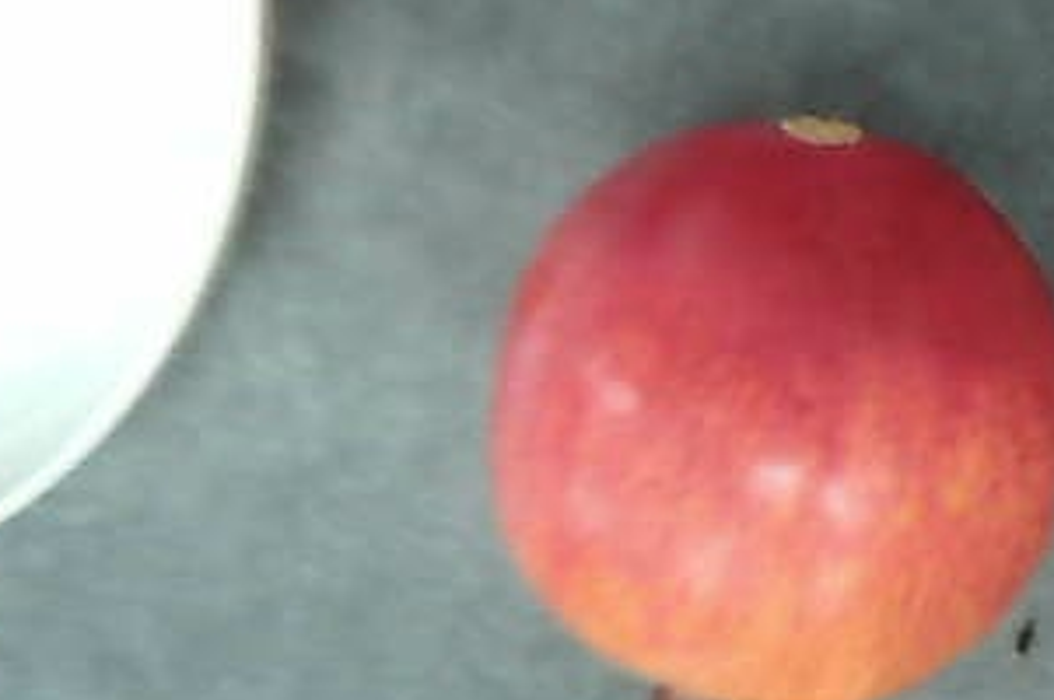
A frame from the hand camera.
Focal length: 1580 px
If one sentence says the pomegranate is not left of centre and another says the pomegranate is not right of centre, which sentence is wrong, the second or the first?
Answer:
the second
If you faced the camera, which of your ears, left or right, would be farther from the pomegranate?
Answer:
right
